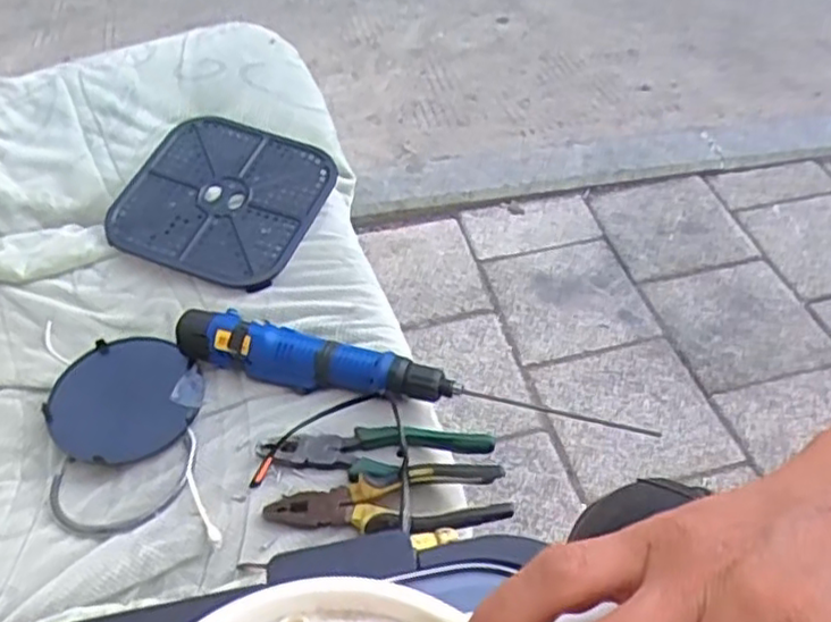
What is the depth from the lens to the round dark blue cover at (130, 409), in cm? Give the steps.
Edge pixels: (43, 409), (198, 409)
Actual size across the view: about 14.9 cm
Size in pixels = 198 - 43 = 155 px
Focal length: about 760 px
Distance = focal length * actual size / size in pixels = 760 * 14.9 / 155 = 73.1 cm
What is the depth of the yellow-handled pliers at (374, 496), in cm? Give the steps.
Edge pixels: (263, 507), (514, 507)
Actual size across the view: about 19.8 cm
Size in pixels = 514 - 263 = 251 px
Distance = focal length * actual size / size in pixels = 760 * 19.8 / 251 = 60.0 cm
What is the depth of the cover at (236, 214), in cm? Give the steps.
Edge pixels: (137, 173), (307, 232)
Actual size across the view: about 20.2 cm
Size in pixels = sqrt((307 - 137)^2 + (232 - 173)^2) = 180 px
Distance = focal length * actual size / size in pixels = 760 * 20.2 / 180 = 85.3 cm
